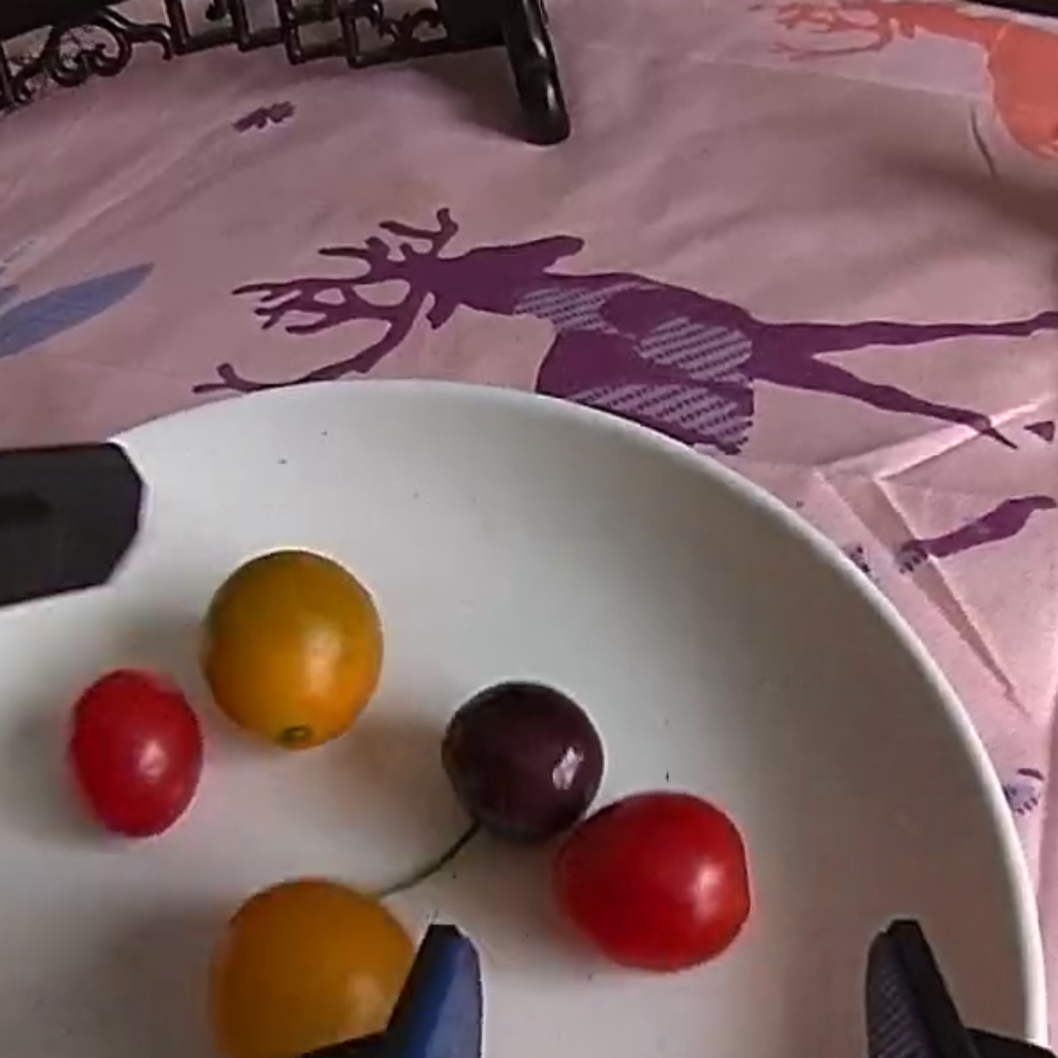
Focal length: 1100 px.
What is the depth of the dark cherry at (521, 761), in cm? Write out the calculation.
Real span ≈ 2.7 cm
Endpoints: (458, 802), (589, 719)
Span in pixels = sqrt((589 - 458)^2 + (802 - 719)^2) = 155 px
Distance = focal length * real span / span in pixels = 1100 * 2.7 / 155 = 19.2 cm
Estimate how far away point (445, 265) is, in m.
0.31
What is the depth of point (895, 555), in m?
0.24
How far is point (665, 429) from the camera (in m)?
0.26
